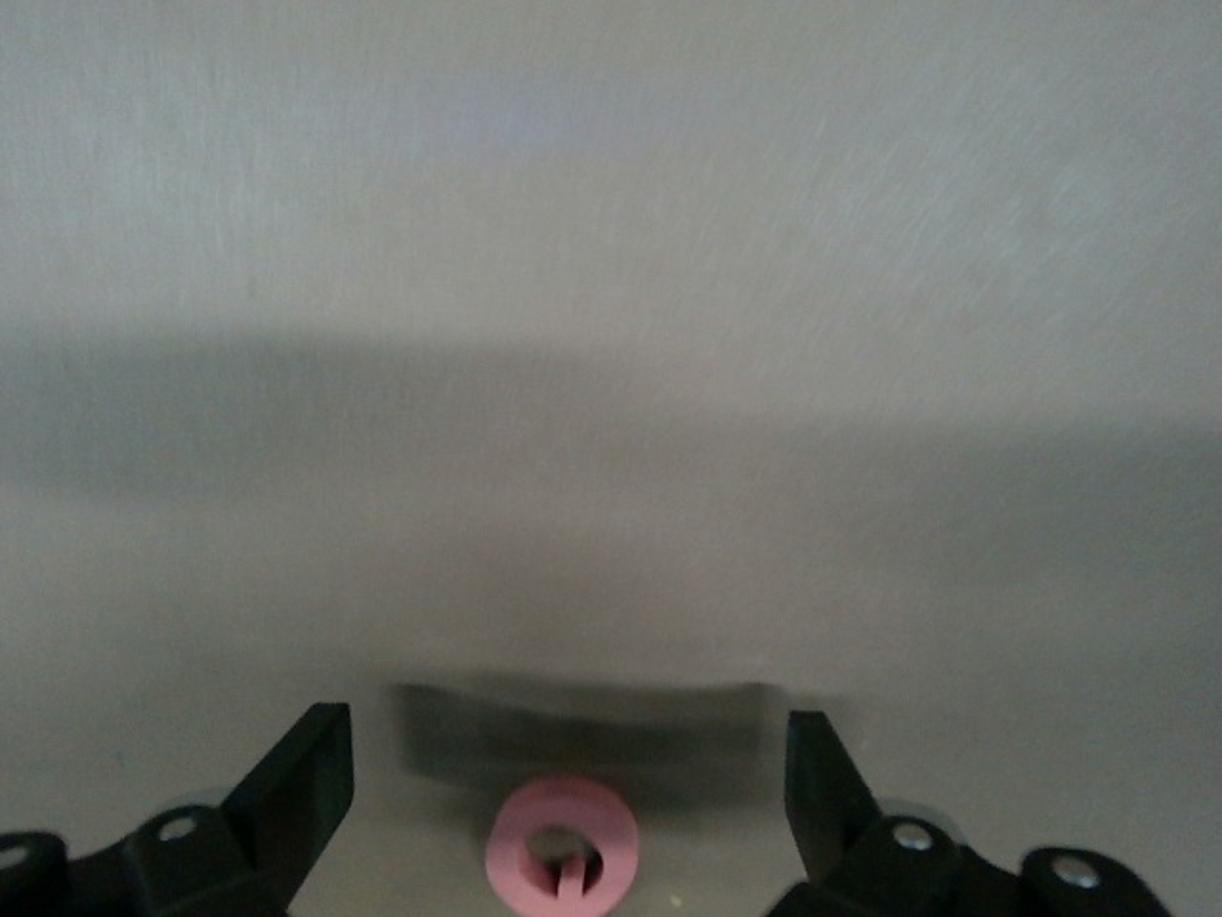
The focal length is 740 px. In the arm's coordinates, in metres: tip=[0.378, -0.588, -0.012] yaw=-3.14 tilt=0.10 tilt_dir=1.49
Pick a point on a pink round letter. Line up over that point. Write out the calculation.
Pink round letter: at (506, 866)
Where the gripper would land: (570, 746)
Error right in the image ~ -0.014 m
Error up in the image ~ -0.022 m
Image right, in the arm's axes = (cos(yaw), sin(yaw)) = (cos(-3.14), sin(-3.14)) = (-1.000, -0.002)
Image up, in the arm's axes = (-sin(yaw), cos(yaw)) = (0.002, -1.000)
Move = error right * image right + error up * image up = -0.014 * (-1.000, -0.002) + (-0.022) * (0.002, -1.000) = (0.014, 0.022) m
New position = tip + move = (0.378, -0.588) + (0.014, 0.022) = (0.392, -0.566) m
Distance to move = sqrt(0.014**2 + 0.022**2) = 0.026 m
Lined up before the move (within 0.02 m)? 0.026 >= 0.02, so no
